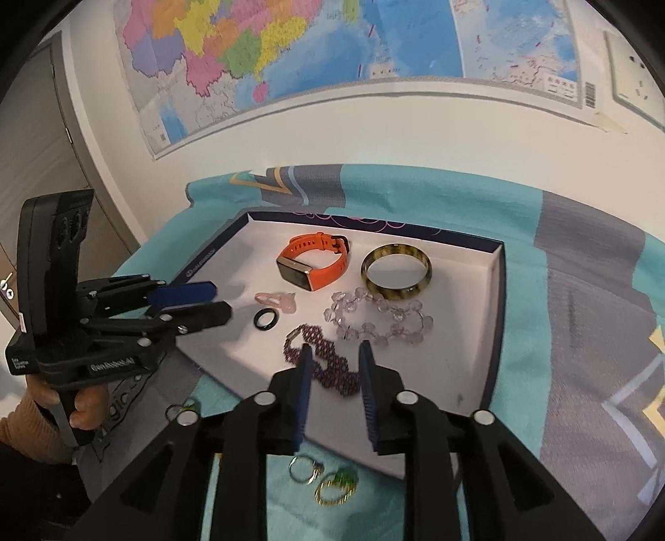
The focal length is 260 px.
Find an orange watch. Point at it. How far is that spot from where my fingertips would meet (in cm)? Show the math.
Where the fingertips would meet: pixel (336, 357), depth ≈ 12.9 cm
Orange watch: pixel (296, 273), depth ≈ 21.6 cm
Ahead = object depth - fingertip depth = 21.6 - 12.9 = 8.7 cm
Right of the fingertips ≈ -3.3 cm
Down from the fingertips ≈ -4.9 cm
Straight-line distance = sqrt(ahead^2 + right^2 + down^2) = sqrt(8.7^2 + (-3.3)^2 + (-4.9)^2) = 10.5 cm
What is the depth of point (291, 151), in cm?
34.4
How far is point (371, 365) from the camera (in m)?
0.101
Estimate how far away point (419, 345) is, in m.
0.166
